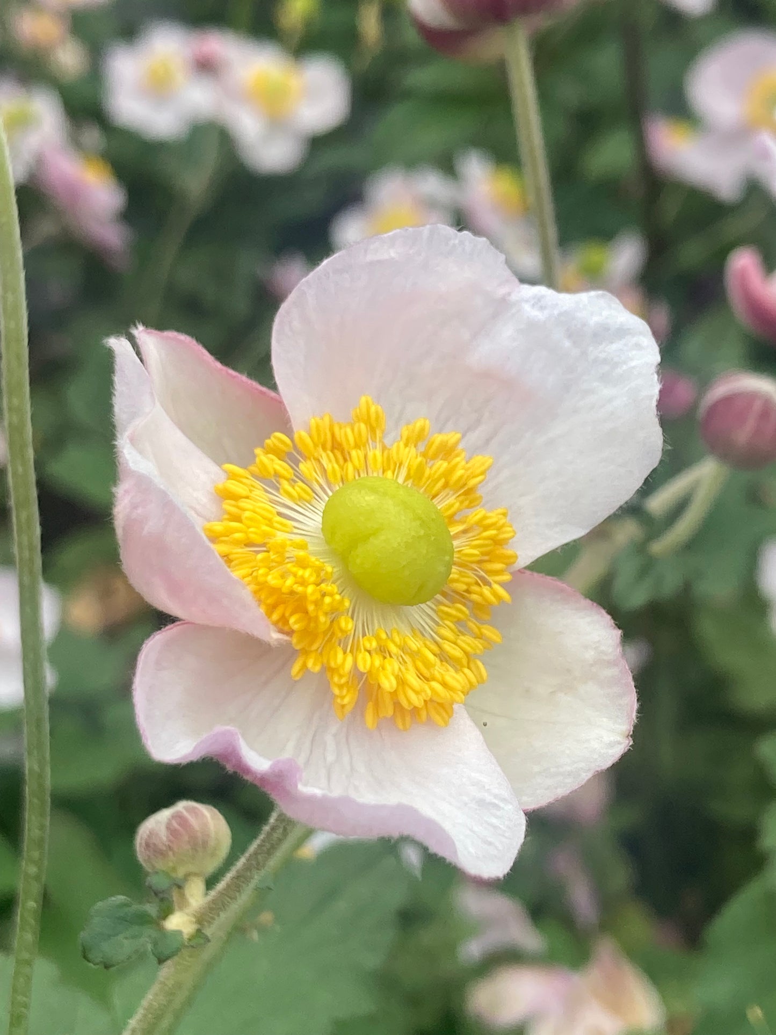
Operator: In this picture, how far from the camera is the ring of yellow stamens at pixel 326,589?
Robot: 11.3 centimetres
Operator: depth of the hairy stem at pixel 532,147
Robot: 14.5 centimetres
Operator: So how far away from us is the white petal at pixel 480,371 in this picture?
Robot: 11.8 centimetres
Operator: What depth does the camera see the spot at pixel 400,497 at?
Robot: 11.5 centimetres
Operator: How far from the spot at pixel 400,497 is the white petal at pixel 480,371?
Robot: 1.2 centimetres
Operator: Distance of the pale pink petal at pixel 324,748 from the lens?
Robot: 11.1 centimetres
